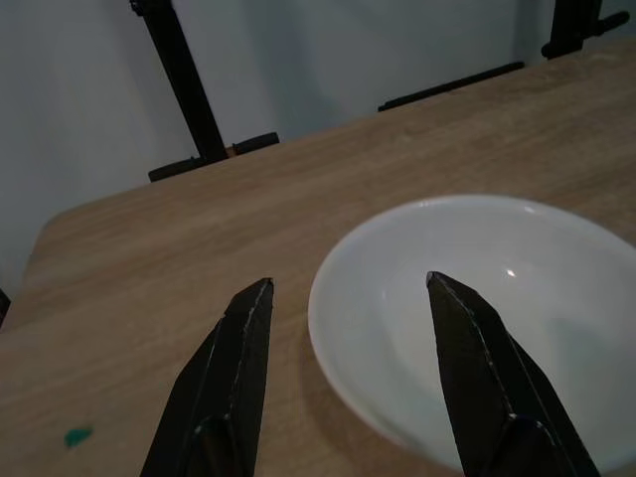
The camera's distance to the spot at column 264, row 309 comes out to 10 centimeters.
In this image, the depth of the spot at column 547, row 106 is roughly 40 centimeters.
The 3D distance between the spot at column 526, row 229 and the spot at column 547, row 106 comes to 25 centimeters.
From the camera's viewpoint, the closer of the spot at column 541, row 135 and the spot at column 100, row 452 is the spot at column 100, row 452.
The spot at column 396, row 120 sits 43 centimeters from the camera.
Along the camera's viewing axis, the spot at column 369, row 264 is 22 centimeters out.
The spot at column 526, row 229 appears at a camera distance of 22 centimeters.
